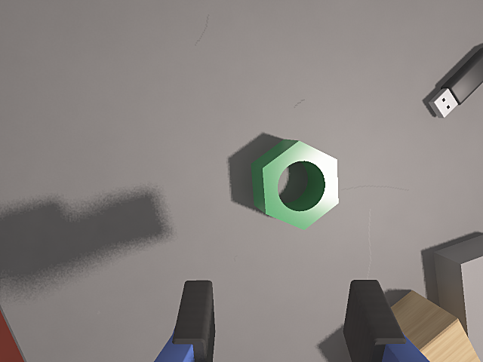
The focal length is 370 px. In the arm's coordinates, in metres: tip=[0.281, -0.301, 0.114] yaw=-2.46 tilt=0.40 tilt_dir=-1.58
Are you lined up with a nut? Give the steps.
Nut: pixel (315, 191)
Where the gripper would land: (224, 231)
Error right in the image ~ 0.045 m
Error up in the image ~ 0.021 m
Image right, in the arm's axes = (cos(yaw), sin(yaw)) = (cos(-2.46), sin(-2.46)) = (-0.777, -0.630)
Image up, in the arm's axes = (-sin(yaw), cos(yaw)) = (0.630, -0.777)
Move = error right * image right + error up * image up = 0.045 * (-0.777, -0.630) + 0.021 * (0.630, -0.777) = (-0.022, -0.045) m
Target = tip + move = (0.281, -0.301) + (-0.022, -0.045) = (0.259, -0.346) m
Distance to move = sqrt((-0.022)**2 + (-0.045)**2) = 0.050 m
Lined up (within 0.02 m)? 0.050 >= 0.02, so no
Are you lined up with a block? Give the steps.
Block: pixel (433, 330)
Where the gripper would land: (224, 231)
Error right in the image ~ 0.107 m
Error up in the image ~ -0.054 m
Image right, in the arm's axes = (cos(yaw), sin(yaw)) = (cos(-2.46), sin(-2.46)) = (-0.777, -0.630)
Image up, in the arm's axes = (-sin(yaw), cos(yaw)) = (0.630, -0.777)
Move = error right * image right + error up * image up = 0.107 * (-0.777, -0.630) + (-0.054) * (0.630, -0.777) = (-0.117, -0.025) m
Target = tip + move = (0.281, -0.301) + (-0.117, -0.025) = (0.164, -0.326) m
Distance to move = sqrt((-0.117)**2 + (-0.025)**2) = 0.120 m
Lined up (within 0.02 m)? 0.120 >= 0.02, so no
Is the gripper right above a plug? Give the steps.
Plug: pixel (459, 86)
Where the gripper would land: (224, 231)
Error right in the image ~ 0.134 m
Error up in the image ~ 0.077 m
Image right, in the arm's axes = (cos(yaw), sin(yaw)) = (cos(-2.46), sin(-2.46)) = (-0.777, -0.630)
Image up, in the arm's axes = (-sin(yaw), cos(yaw)) = (0.630, -0.777)
Move = error right * image right + error up * image up = 0.134 * (-0.777, -0.630) + 0.077 * (0.630, -0.777) = (-0.056, -0.144) m
Target = tip + move = (0.281, -0.301) + (-0.056, -0.144) = (0.225, -0.445) m
Distance to move = sqrt((-0.056)**2 + (-0.144)**2) = 0.155 m
Lined up (within 0.02 m)? 0.155 >= 0.02, so no
